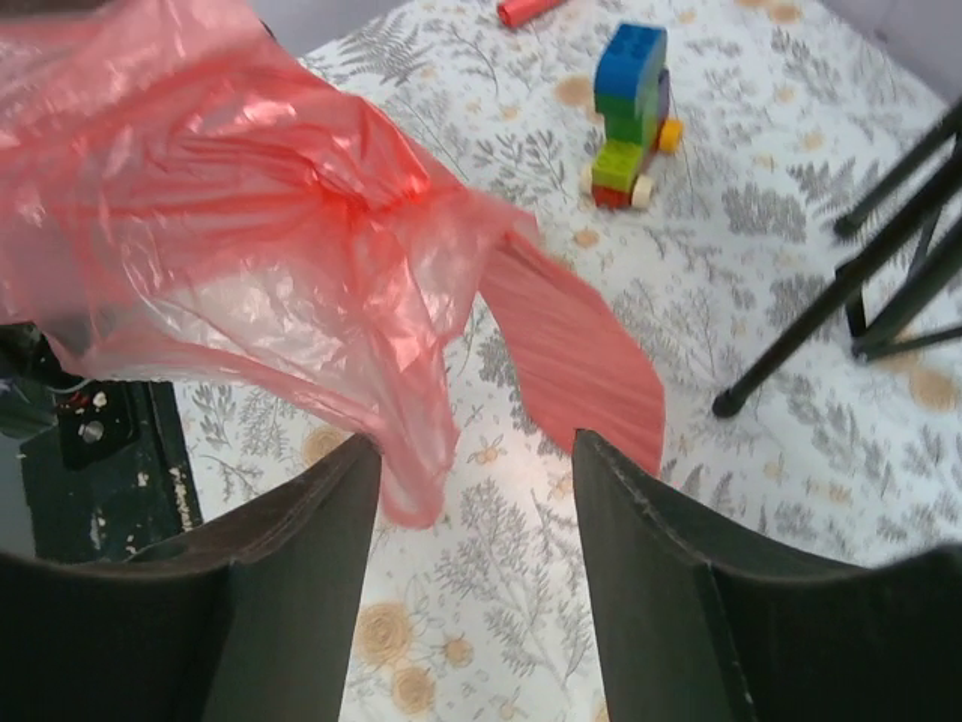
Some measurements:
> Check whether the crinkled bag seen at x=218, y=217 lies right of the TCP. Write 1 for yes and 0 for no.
0
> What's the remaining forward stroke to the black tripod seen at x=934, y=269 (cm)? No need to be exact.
16
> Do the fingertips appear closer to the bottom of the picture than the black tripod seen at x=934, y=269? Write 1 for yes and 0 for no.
1
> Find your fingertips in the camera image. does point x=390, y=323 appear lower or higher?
higher
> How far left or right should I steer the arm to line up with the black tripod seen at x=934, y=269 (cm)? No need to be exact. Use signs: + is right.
+24
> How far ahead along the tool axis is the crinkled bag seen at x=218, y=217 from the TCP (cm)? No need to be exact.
8
